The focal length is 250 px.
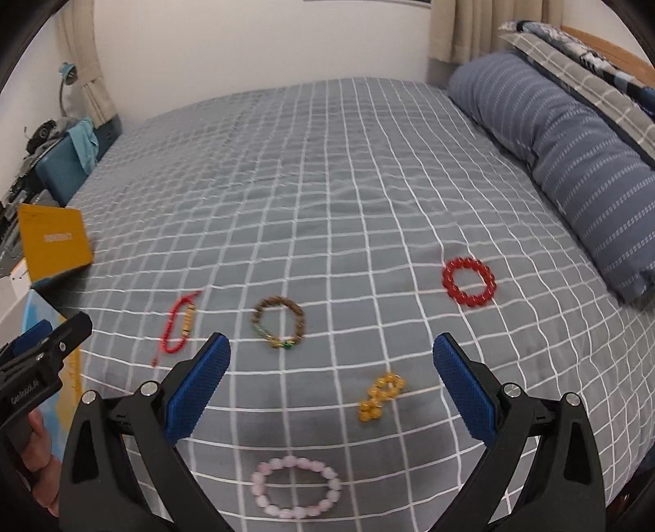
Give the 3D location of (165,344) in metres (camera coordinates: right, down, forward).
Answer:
(-0.197, 0.091, 0.236)

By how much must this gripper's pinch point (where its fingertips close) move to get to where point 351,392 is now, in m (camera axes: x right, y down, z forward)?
(0.015, 0.078, 0.079)

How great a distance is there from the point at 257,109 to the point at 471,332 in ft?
2.850

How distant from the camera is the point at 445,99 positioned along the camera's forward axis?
0.712 m

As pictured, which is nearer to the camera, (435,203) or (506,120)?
(435,203)

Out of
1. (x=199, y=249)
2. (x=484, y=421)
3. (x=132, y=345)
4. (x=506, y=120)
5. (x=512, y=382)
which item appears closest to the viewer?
(x=484, y=421)

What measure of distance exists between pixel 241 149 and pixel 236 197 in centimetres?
22.0

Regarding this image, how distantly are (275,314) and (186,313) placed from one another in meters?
0.114

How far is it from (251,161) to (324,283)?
14.99 inches

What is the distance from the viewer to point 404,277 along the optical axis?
0.289 metres

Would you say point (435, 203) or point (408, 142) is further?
point (408, 142)

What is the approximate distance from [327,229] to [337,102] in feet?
1.888

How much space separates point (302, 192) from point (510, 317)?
37.0 centimetres

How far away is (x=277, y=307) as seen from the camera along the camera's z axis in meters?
0.269

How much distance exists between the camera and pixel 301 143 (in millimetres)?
552

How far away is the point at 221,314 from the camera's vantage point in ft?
0.864

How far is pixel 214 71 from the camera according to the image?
70.7 cm

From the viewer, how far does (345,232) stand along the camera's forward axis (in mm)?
349

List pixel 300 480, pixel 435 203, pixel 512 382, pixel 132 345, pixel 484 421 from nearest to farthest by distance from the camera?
pixel 484 421 < pixel 300 480 < pixel 512 382 < pixel 132 345 < pixel 435 203

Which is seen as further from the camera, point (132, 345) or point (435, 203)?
point (435, 203)

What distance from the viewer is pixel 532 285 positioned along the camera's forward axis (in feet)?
0.858

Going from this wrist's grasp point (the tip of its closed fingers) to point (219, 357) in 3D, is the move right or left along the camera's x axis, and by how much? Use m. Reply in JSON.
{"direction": "left", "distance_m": 0.051}

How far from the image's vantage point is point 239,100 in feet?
2.463

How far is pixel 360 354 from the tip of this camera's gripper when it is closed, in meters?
0.114

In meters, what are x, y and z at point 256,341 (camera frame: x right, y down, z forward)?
(-0.080, 0.077, 0.242)

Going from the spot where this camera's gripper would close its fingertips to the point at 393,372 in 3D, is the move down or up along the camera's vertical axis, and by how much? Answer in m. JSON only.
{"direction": "down", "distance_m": 0.063}

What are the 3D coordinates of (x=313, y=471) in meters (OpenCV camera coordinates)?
(-0.018, 0.175, 0.162)
